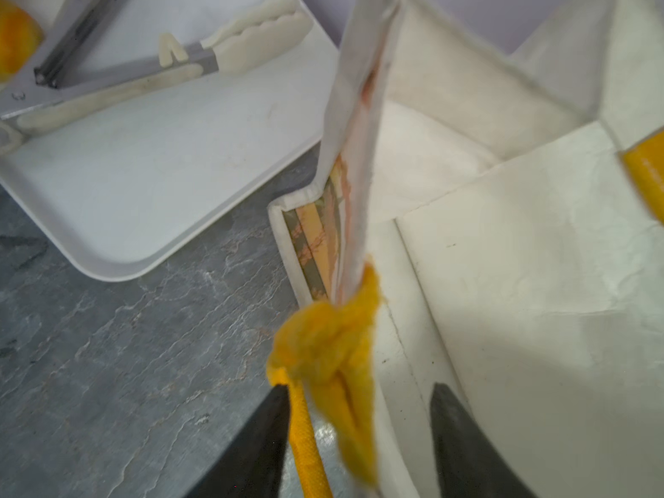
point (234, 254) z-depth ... 0.25 m
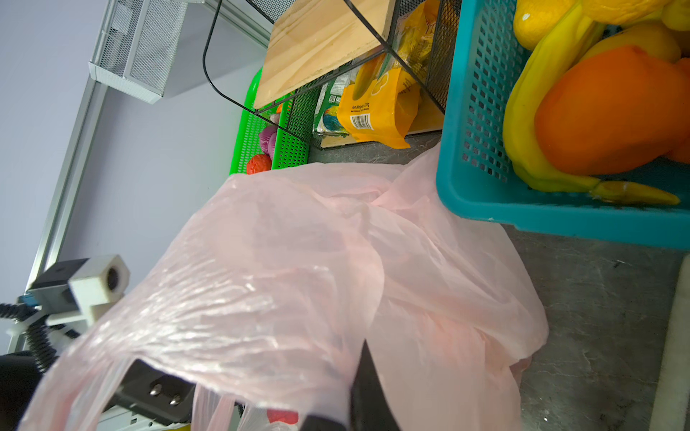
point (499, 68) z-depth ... 0.24 m
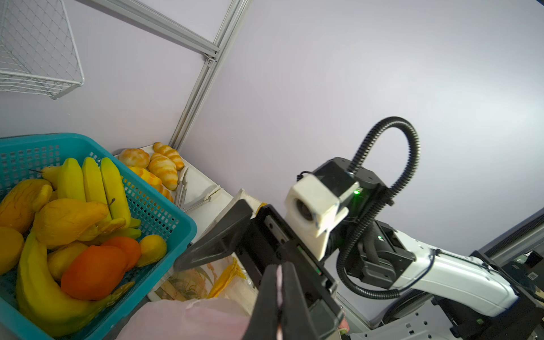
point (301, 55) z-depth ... 0.60 m
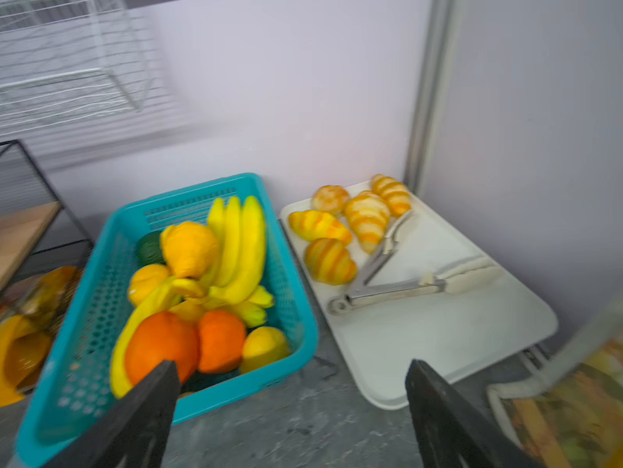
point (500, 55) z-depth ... 0.37 m
